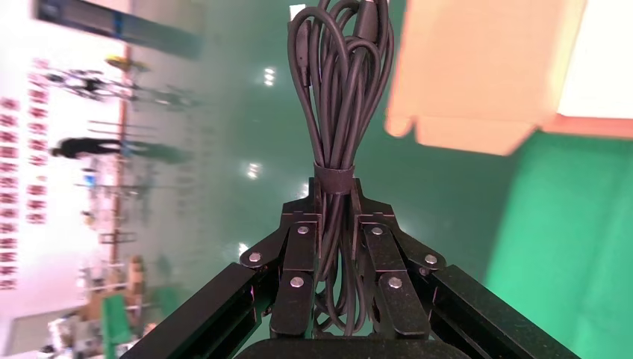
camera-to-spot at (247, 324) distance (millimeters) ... 99
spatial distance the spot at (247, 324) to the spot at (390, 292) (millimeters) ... 45
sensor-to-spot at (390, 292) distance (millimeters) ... 90
